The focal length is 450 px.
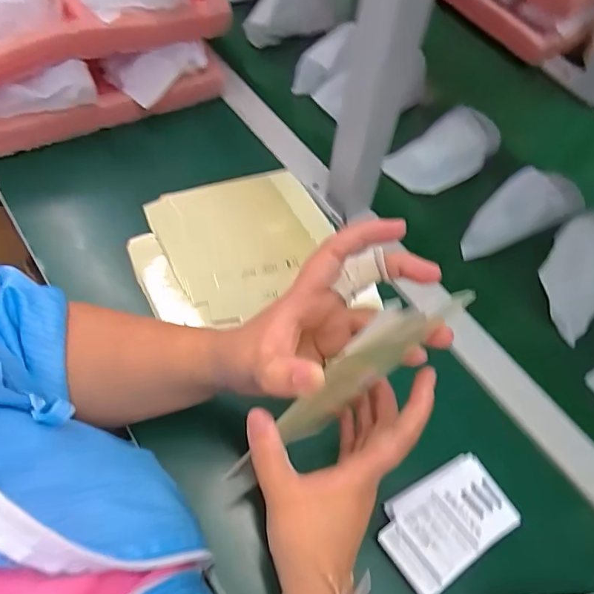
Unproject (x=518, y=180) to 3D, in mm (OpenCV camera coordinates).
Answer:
(228, -113, 503)

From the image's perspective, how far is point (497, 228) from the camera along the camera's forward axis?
52.3 centimetres

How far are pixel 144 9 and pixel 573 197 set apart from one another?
508 mm

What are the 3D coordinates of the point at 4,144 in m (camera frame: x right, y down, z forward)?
(-0.327, -0.163, 0.529)

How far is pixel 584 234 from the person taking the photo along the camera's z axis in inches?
18.55

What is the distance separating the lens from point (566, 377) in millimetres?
461

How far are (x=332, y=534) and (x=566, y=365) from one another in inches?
13.64

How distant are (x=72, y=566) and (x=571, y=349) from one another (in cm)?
47.1

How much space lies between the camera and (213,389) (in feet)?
1.006

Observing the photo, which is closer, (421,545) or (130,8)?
(421,545)

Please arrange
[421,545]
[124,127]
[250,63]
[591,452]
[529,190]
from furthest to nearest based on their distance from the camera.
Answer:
[250,63] → [124,127] → [529,190] → [591,452] → [421,545]

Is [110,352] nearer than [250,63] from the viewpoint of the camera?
Yes

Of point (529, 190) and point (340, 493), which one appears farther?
point (529, 190)

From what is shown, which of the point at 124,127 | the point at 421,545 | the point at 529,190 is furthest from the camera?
the point at 124,127

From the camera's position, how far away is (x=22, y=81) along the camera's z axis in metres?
0.503

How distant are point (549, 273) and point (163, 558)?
1.394 feet

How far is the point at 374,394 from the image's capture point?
31.4 centimetres

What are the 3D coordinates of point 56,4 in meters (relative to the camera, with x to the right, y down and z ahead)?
(-0.263, -0.308, 0.543)

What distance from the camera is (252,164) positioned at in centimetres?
58.5

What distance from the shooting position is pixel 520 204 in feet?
1.679

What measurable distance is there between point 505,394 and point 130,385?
360mm

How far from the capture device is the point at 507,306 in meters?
0.488

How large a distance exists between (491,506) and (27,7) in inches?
25.55
